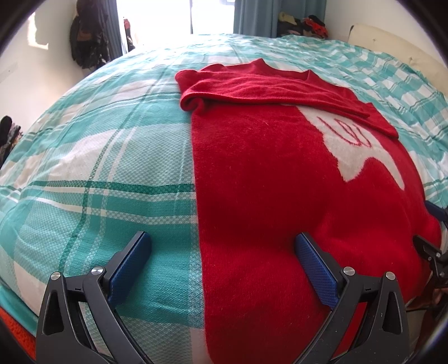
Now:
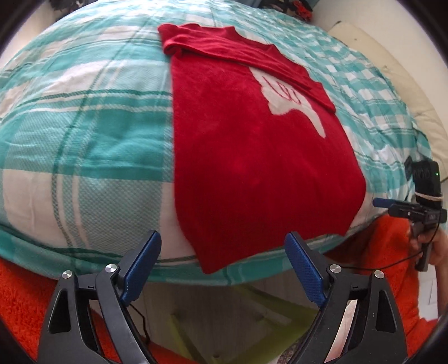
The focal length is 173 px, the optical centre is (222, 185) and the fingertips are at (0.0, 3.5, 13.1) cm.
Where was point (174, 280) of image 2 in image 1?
out of view
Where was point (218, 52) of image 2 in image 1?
[252, 94]
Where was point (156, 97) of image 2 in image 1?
[173, 198]
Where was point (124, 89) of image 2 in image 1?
[130, 184]
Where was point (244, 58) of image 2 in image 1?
[287, 95]
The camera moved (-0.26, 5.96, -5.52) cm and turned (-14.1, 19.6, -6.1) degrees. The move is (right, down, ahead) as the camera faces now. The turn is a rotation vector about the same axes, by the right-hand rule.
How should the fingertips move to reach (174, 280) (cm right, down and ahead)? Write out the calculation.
Match in image 1: out of view, so can't triangulate
Estimated depth ≈ 15.8 cm
Right of the camera ≈ -5.0 cm
Down from the camera ≈ 10.1 cm
From the fingertips = (right, down, depth) - fingertips = (-5.0, 10.1, 15.8) - (0.0, 3.5, 13.1) = (-5.0, 6.6, 2.7) cm
Between the fingers? no
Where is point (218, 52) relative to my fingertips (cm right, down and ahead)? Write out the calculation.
Match in image 1: (252, 94)
Lens distortion: too large to triangulate
Estimated depth ≈ 21.1 cm
Right of the camera ≈ -0.6 cm
Down from the camera ≈ -20.7 cm
From the fingertips = (right, down, depth) - fingertips = (-0.6, -20.7, 21.1) - (0.0, 3.5, 13.1) = (-0.6, -24.2, 8.0) cm
Between the fingers? no
